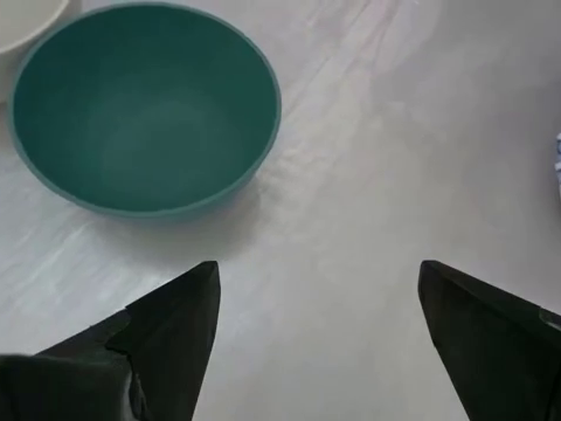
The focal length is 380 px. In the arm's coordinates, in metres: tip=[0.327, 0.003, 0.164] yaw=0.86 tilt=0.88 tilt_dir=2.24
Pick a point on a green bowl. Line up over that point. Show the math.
Green bowl: pixel (142, 111)
Spot straight below the gripper: (249, 359)
Error right in the picture ≈ -0.088 m
Error up in the picture ≈ 0.159 m
Picture right, in the arm's axes = (cos(yaw), sin(yaw)) = (cos(0.86), sin(0.86)) = (0.652, 0.758)
Picture up, in the arm's axes = (-sin(yaw), cos(yaw)) = (-0.758, 0.652)
Move = error right × picture right + error up × picture up = -0.088 × (0.652, 0.758) + 0.159 × (-0.758, 0.652) = (-0.178, 0.037) m
Target = tip + move = (0.327, 0.003) + (-0.178, 0.037) = (0.149, 0.040) m
Distance to move = √((-0.178)² + 0.037²) = 0.182 m
Lined up before moving (within 0.02 m)? 0.182 ≥ 0.02, so no
